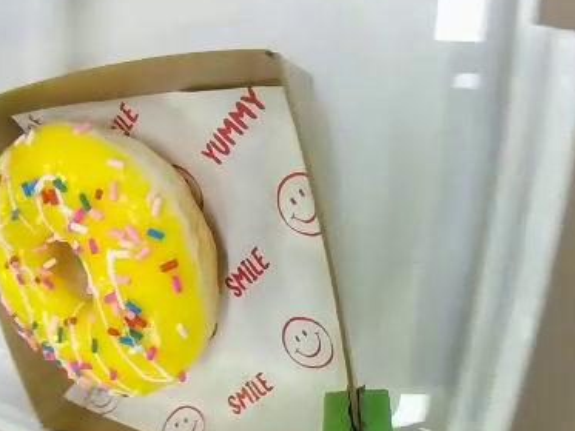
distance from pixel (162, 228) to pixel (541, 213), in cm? ~10.3 centimetres
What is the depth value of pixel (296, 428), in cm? 17.7 centimetres, roughly.
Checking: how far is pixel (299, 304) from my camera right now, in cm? Roughly 16.4 centimetres.
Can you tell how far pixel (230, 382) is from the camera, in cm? That's 18.2 centimetres.
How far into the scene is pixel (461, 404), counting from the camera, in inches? About 6.6 inches from the camera.
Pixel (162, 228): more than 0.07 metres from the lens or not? yes
